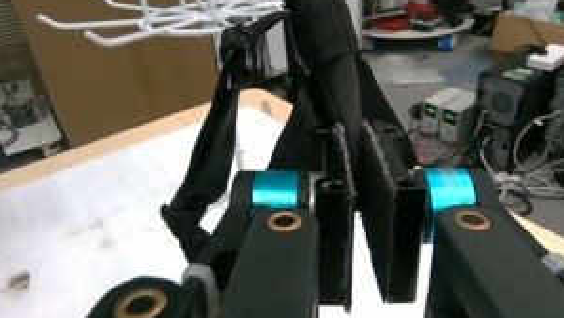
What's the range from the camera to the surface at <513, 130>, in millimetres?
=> Around 1418 mm.
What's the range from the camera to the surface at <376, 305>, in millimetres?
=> Around 316 mm.
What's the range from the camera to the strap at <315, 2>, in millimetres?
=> Around 104 mm.
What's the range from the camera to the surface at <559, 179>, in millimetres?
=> Around 1437 mm.
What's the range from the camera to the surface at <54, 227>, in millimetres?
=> Around 442 mm.
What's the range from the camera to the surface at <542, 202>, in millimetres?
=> Around 1356 mm.
